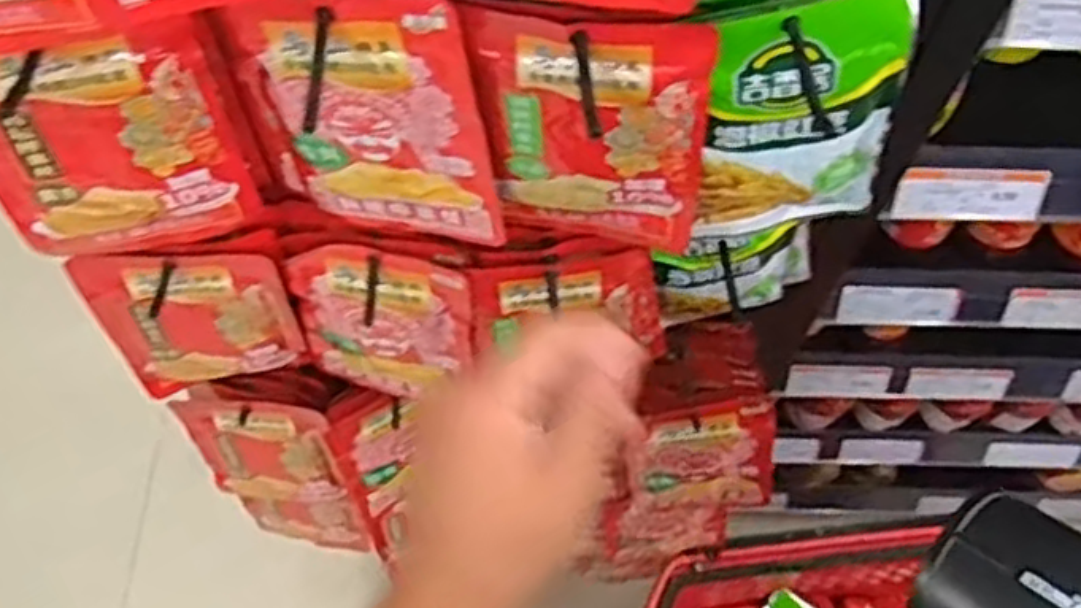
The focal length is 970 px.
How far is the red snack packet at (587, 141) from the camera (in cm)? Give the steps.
Edge pixels: (465, 45), (717, 45)
Real size: about 12.0 cm
Size in the image = 717 - 465 = 252 px
Distance = focal length * real size / size in the image = 970 * 12.0 / 252 = 46.2 cm
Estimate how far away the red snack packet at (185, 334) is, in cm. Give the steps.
Edge pixels: (64, 267), (306, 359)
Real size: about 15.8 cm
Size in the image = sqrt((306 - 64)^2 + (359 - 267)^2) = 259 px
Distance = focal length * real size / size in the image = 970 * 15.8 / 259 = 59.2 cm
